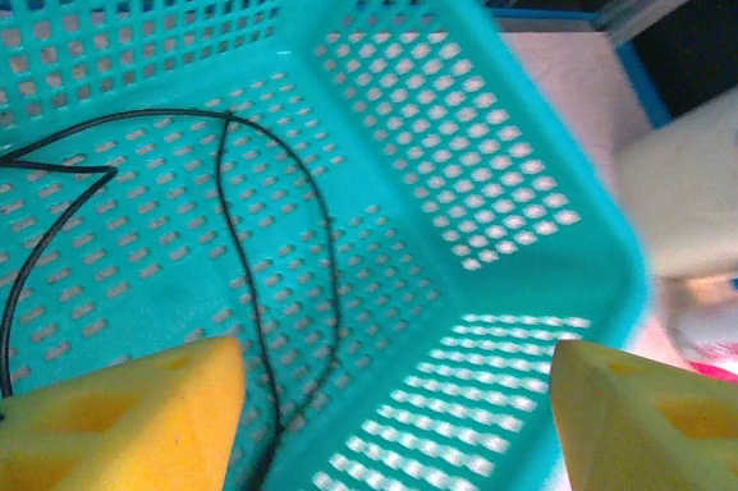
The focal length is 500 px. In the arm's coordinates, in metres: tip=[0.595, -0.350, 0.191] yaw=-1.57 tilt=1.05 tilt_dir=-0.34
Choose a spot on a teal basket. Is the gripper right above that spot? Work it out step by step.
Teal basket: pixel (290, 4)
Going straight down, the gripper lands at: (208, 408)
Gap right in the picture ~ 0.000 m
Gap up in the picture ~ 0.206 m
Picture right, in the arm's axes = (cos(yaw), sin(yaw)) = (cos(-1.57), sin(-1.57)) = (0.001, -1.000)
Picture up, in the arm's axes = (-sin(yaw), cos(yaw)) = (1.000, 0.001)
Move = gap right * picture right + gap up * picture up = 0.000 * (0.001, -1.000) + 0.206 * (1.000, 0.001) = (0.206, 0.000) m
Goal = tip + move = (0.595, -0.350) + (0.206, 0.000) = (0.801, -0.350) m
Length of the move = sqrt(0.206**2 + 0.000**2) = 0.206 m
Lined up (within 0.02 m)? 0.206 >= 0.02, so no
